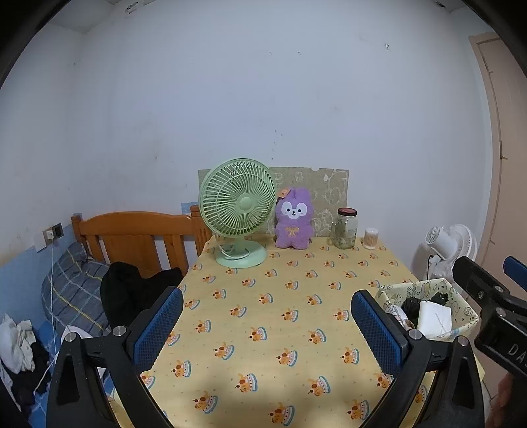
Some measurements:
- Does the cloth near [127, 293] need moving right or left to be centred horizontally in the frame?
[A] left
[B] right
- B
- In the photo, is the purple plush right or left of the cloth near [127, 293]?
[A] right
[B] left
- A
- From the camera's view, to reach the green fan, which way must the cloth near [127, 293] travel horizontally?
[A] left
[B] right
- B
